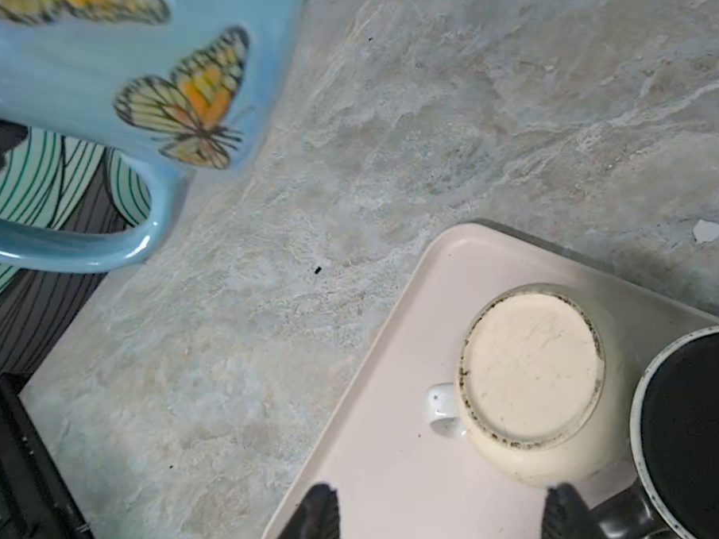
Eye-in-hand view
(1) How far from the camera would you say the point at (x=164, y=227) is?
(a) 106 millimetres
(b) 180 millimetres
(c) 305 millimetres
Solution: (b) 180 millimetres
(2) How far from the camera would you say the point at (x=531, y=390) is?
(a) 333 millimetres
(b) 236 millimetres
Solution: (b) 236 millimetres
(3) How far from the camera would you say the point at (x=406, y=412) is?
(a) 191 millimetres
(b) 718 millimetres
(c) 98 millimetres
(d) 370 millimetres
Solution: (d) 370 millimetres
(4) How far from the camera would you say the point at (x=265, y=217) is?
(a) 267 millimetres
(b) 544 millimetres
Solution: (b) 544 millimetres
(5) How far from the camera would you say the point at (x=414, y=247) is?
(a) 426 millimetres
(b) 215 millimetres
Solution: (a) 426 millimetres
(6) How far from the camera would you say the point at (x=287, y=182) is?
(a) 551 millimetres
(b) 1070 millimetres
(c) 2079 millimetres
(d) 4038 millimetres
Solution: (a) 551 millimetres
